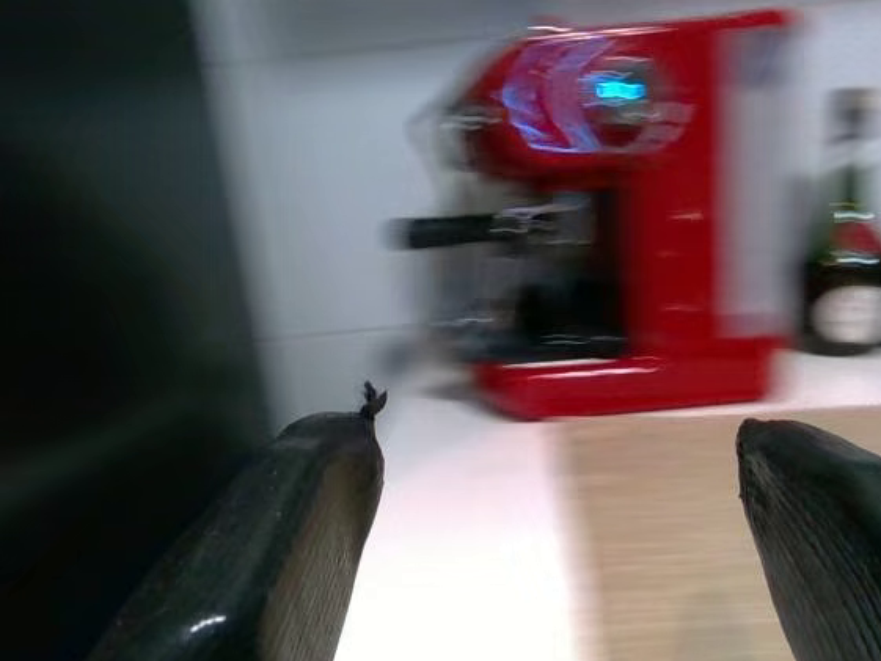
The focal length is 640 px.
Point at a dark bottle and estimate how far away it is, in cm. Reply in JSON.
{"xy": [850, 264], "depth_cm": 57.3}
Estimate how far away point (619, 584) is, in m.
0.261
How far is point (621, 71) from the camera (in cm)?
44.6
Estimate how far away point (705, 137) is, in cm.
45.6
